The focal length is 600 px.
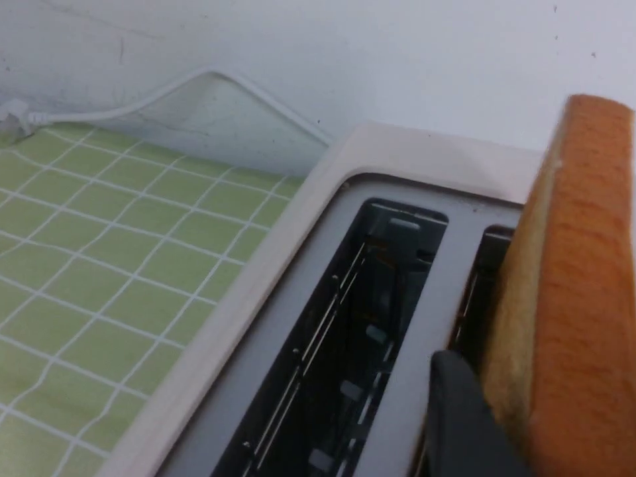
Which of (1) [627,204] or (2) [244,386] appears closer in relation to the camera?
(1) [627,204]

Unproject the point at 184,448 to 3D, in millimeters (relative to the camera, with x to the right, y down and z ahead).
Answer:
(-32, 50, 142)

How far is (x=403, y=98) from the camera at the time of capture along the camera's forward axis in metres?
0.421

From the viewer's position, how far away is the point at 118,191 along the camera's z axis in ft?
1.617

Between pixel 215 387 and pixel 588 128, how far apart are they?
11.3 centimetres

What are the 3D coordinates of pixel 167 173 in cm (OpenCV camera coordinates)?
(-12.9, -5.6, 51.2)

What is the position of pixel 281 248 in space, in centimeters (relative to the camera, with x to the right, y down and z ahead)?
(-1.2, 0.3, 19.4)

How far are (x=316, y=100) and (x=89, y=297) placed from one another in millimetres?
214

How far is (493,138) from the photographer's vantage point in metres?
0.418

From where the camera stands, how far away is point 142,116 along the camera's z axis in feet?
1.698

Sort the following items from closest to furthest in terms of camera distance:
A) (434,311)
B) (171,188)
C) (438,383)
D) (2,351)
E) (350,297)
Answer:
(438,383), (434,311), (350,297), (2,351), (171,188)

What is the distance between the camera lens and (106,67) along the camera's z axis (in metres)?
0.496

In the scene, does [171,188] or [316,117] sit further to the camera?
[171,188]

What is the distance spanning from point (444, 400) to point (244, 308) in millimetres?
90

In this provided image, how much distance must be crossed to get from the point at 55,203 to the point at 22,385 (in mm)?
180

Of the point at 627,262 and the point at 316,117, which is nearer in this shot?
the point at 627,262

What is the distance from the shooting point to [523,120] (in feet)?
1.324

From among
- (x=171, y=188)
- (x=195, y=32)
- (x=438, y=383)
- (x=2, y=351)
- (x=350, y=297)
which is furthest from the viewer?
(x=171, y=188)

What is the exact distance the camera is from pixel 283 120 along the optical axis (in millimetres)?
466

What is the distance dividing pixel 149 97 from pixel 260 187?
0.121 meters

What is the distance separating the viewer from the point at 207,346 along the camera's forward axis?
0.164 meters

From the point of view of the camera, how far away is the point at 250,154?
0.499 meters

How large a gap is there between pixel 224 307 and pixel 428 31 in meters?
0.276
